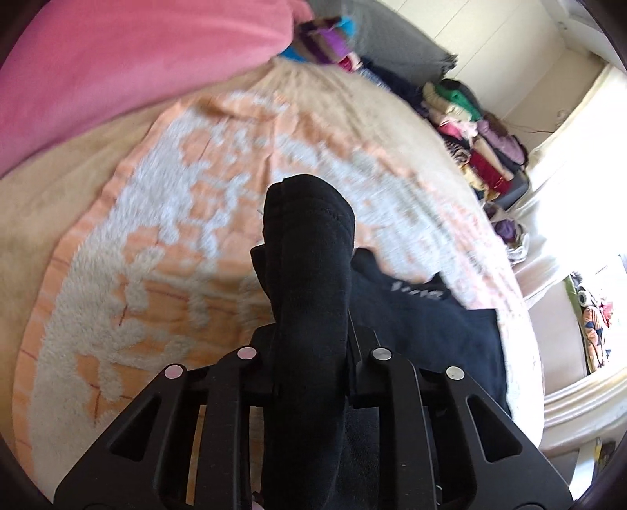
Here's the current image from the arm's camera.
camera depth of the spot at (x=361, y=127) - 52 cm
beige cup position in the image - not found
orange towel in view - yep
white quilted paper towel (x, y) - not in this picture
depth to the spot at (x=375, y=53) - 124 cm
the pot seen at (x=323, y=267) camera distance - not visible
